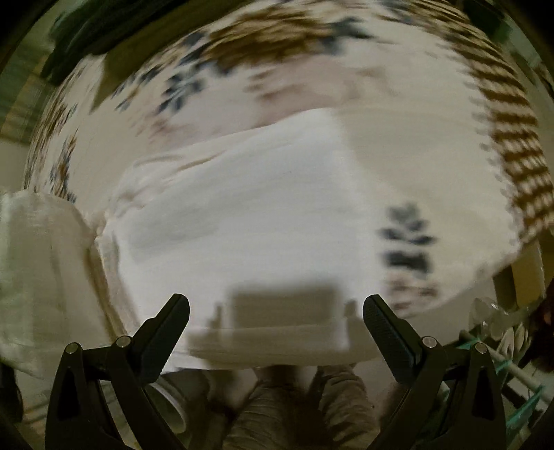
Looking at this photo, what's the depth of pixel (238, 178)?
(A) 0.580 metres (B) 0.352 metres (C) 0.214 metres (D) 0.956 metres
C
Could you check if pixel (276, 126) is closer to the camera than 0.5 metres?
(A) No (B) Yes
B
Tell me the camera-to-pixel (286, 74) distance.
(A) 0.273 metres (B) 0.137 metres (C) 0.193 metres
C
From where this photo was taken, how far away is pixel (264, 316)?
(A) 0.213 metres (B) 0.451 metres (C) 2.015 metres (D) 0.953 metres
A
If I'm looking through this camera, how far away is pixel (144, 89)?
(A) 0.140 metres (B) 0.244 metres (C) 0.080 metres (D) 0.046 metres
B
